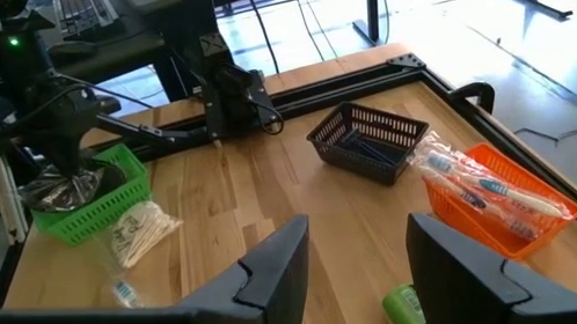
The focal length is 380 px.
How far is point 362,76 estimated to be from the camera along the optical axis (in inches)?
30.18

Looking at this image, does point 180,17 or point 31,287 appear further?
point 180,17

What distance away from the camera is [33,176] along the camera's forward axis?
65.1cm

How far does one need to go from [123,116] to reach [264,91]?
1.048 ft

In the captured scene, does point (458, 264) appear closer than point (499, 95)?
Yes

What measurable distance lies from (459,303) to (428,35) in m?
3.06

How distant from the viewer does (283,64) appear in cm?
272.5

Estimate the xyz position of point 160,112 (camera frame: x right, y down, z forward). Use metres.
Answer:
(-0.263, -0.103, 0.813)

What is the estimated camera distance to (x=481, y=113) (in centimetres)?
60.6

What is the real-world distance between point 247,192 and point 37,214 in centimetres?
28.9

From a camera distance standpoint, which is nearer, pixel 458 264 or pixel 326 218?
pixel 458 264

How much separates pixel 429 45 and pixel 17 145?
2686 mm

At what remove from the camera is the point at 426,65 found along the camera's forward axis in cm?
74.4

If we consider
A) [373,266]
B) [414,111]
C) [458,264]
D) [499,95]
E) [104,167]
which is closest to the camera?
[458,264]

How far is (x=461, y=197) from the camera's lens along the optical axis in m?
0.44

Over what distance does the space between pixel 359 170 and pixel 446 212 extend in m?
0.15

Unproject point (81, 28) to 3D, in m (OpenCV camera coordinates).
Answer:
(-0.520, -0.339, 1.004)

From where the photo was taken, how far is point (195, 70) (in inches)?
24.78

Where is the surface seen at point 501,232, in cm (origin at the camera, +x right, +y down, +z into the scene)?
(26.6, 8.8, 44.4)

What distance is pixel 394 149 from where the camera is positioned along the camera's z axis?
0.59 meters

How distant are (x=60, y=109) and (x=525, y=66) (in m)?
2.55

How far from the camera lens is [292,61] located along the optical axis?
273.5cm

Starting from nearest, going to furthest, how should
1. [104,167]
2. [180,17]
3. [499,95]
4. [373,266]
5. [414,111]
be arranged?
[373,266] → [104,167] → [414,111] → [180,17] → [499,95]
